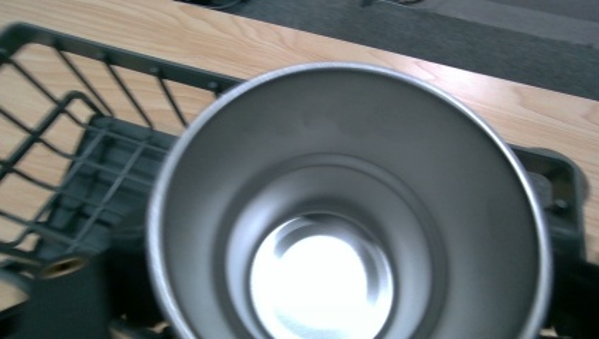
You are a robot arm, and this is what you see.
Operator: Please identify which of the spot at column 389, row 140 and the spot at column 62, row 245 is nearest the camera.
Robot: the spot at column 389, row 140
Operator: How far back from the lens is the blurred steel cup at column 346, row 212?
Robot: 10.1 cm
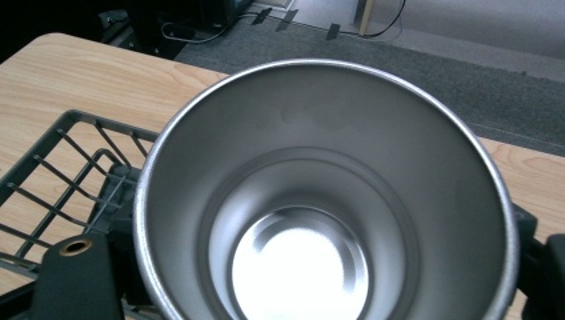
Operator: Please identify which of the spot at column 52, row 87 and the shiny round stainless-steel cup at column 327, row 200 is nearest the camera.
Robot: the shiny round stainless-steel cup at column 327, row 200
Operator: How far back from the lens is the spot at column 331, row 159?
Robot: 9.3 cm
